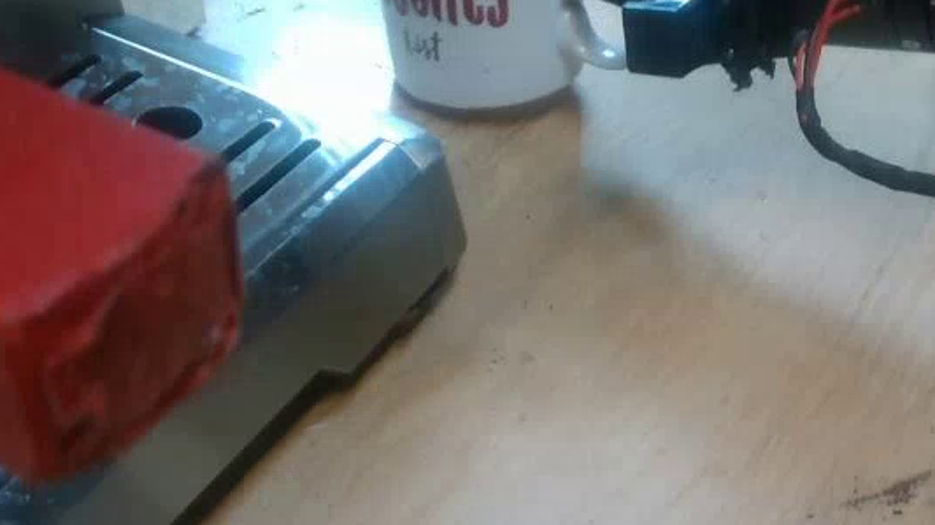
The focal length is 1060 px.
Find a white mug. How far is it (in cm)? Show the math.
Position in the image: (474, 23)
Endpoints: (386, 25), (592, 25)
Apparent span = 592 - 386 = 206 px
True span ~ 7.8 cm
Distance = focal length * true span / apparent span = 1060 * 7.8 / 206 = 40.1 cm
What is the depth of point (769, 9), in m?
0.325
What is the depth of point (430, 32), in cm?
39.8
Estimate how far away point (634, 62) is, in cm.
32.6
